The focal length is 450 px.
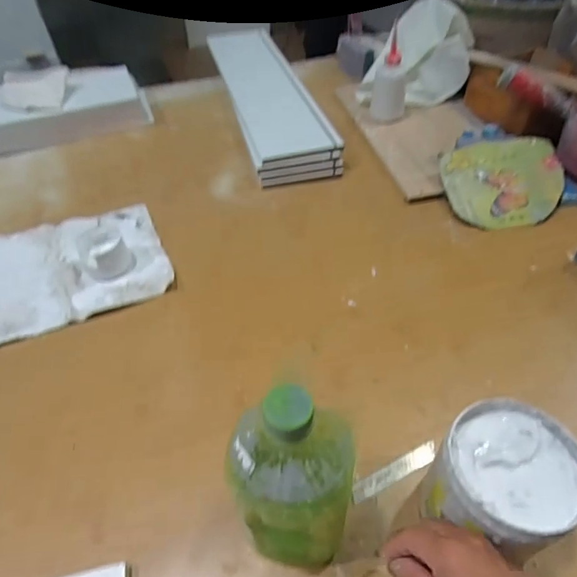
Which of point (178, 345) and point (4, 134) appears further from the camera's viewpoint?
point (4, 134)

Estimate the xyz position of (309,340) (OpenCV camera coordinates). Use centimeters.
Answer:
(2.6, 6.3, 54.7)

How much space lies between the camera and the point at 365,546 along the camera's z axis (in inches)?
15.49

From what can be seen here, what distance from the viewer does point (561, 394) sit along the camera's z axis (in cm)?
47.9

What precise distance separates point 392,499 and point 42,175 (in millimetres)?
762

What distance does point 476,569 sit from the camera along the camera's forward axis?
0.961 ft

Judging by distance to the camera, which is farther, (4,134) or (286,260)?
(4,134)

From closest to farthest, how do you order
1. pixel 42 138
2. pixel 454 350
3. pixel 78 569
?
pixel 78 569 < pixel 454 350 < pixel 42 138

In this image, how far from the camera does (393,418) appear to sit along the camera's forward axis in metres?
0.478

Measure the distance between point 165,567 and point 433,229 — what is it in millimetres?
543

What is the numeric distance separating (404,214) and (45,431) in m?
0.557

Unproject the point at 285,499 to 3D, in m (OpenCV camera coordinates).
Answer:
(-0.002, 0.130, 0.275)

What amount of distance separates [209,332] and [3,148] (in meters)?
0.586

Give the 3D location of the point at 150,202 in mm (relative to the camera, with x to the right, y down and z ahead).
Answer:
(-224, -140, 729)

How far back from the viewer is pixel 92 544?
15.78 inches

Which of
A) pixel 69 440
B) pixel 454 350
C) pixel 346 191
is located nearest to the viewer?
pixel 69 440

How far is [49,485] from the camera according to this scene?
0.439 m

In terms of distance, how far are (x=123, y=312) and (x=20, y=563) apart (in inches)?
11.07

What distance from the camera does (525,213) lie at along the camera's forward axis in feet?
2.212

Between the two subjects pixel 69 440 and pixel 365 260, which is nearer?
pixel 69 440

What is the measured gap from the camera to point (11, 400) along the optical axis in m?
0.503

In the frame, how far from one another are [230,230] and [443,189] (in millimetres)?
342

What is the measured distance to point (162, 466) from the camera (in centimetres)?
44.7
